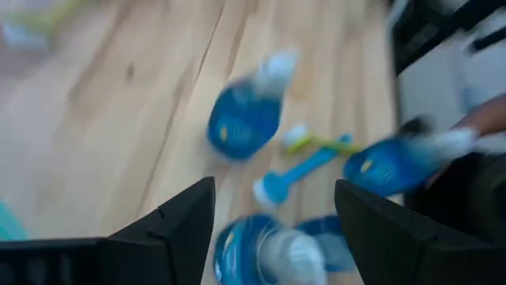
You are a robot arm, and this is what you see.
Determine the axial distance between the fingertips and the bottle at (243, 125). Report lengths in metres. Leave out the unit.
0.174

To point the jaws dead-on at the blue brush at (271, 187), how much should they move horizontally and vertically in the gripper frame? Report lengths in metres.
right by 0.010, then down by 0.109

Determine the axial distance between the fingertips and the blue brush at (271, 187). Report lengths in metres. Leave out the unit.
0.194

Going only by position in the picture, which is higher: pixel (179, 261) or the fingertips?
The fingertips

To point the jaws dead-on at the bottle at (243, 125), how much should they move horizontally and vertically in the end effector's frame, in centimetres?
left by 2.4, then down by 2.1

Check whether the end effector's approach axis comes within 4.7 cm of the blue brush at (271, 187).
Nope

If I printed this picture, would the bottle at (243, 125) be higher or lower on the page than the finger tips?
Higher

